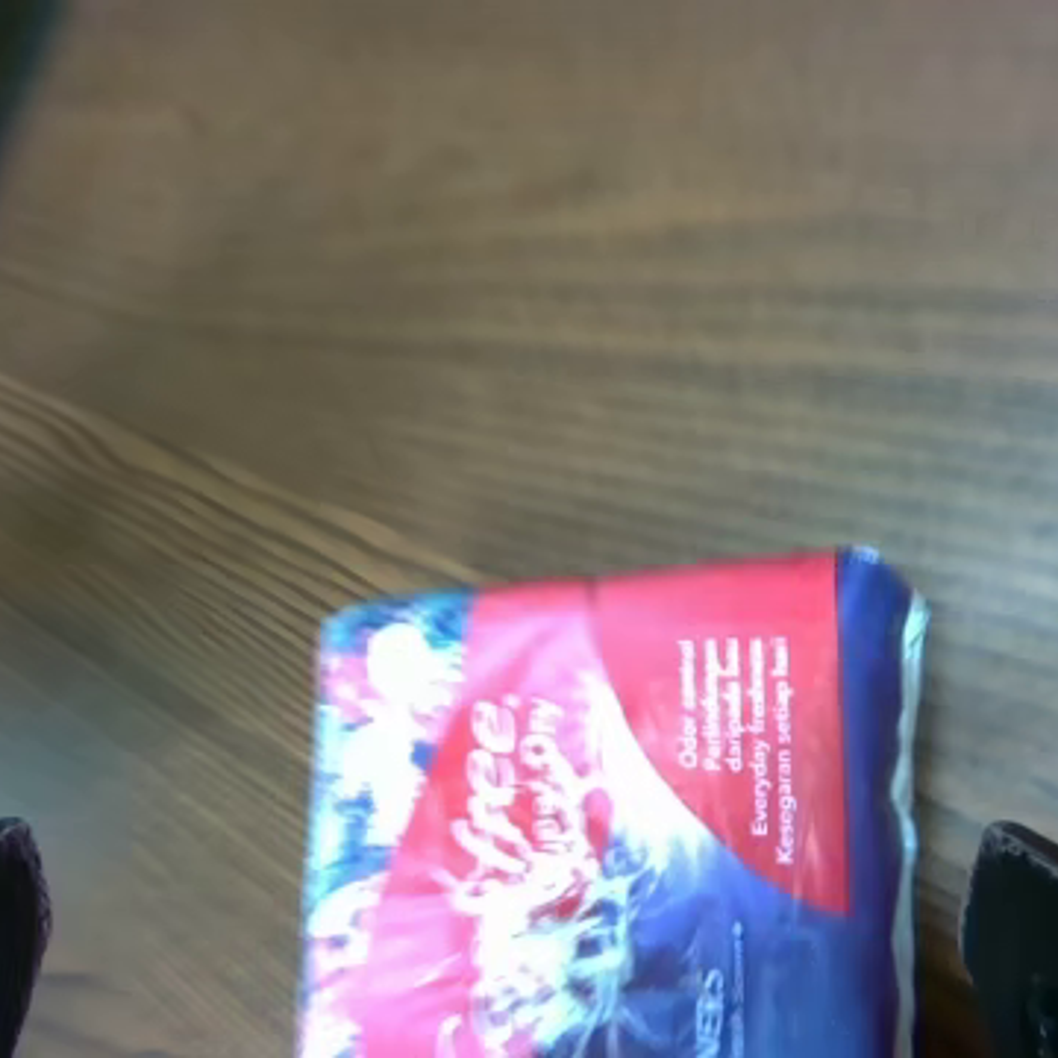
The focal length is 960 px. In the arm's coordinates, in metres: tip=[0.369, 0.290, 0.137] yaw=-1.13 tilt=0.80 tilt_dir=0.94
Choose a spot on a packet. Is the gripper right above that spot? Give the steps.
Packet: pixel (615, 794)
Spot straight below the gripper: (704, 831)
Offset right in the picture ≈ -0.017 m
Offset up in the picture ≈ 0.006 m
Picture right, in the arm's axes = (cos(yaw), sin(yaw)) = (cos(-1.13), sin(-1.13)) = (0.427, -0.904)
Picture up, in the arm's axes = (-sin(yaw), cos(yaw)) = (0.904, 0.427)
Move = offset right × picture right + offset up × picture up = -0.017 × (0.427, -0.904) + 0.006 × (0.904, 0.427) = (-0.002, 0.018) m
Goal = tip + move = (0.369, 0.290) + (-0.002, 0.018) = (0.367, 0.308) m
Length of the move = √((-0.002)² + 0.018²) = 0.018 m
Lined up (within 0.02 m)? 0.018 < 0.02, so yes
